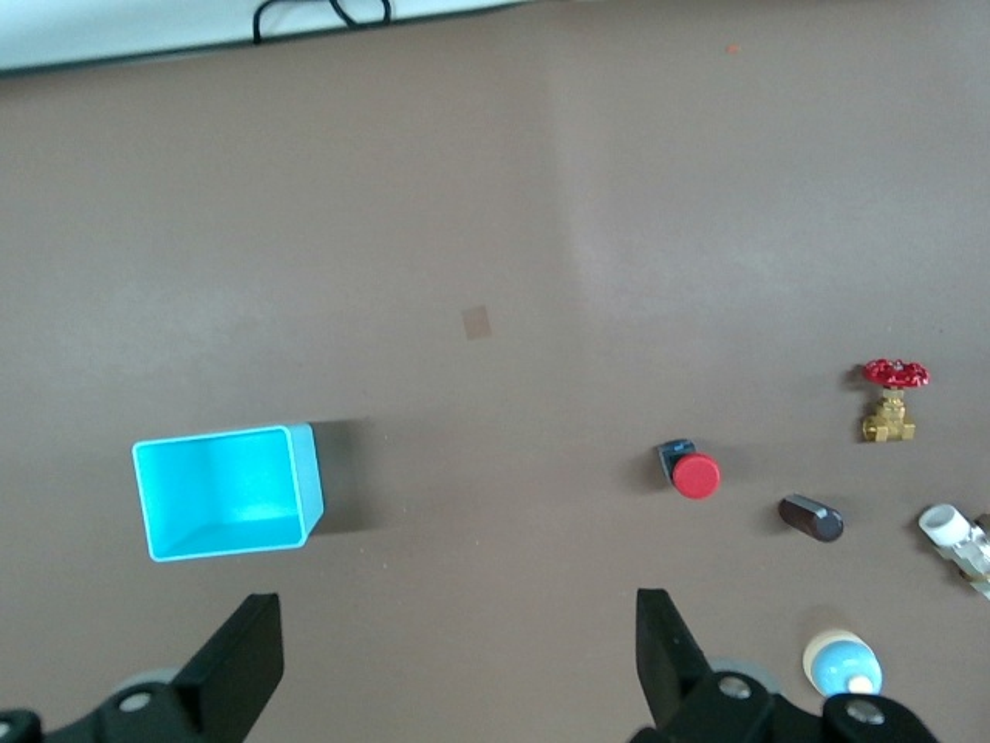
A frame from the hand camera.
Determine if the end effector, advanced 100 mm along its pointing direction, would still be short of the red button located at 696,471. Yes
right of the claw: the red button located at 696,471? Yes
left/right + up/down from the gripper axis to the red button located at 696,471 172 mm right, then 43 mm down
